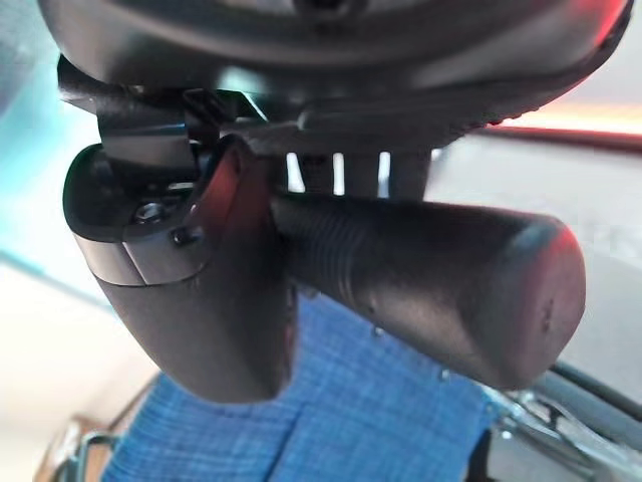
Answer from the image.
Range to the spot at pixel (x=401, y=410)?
0.299 m
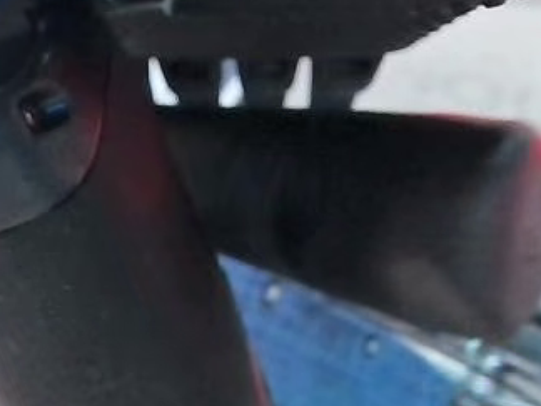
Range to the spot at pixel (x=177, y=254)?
0.068 m
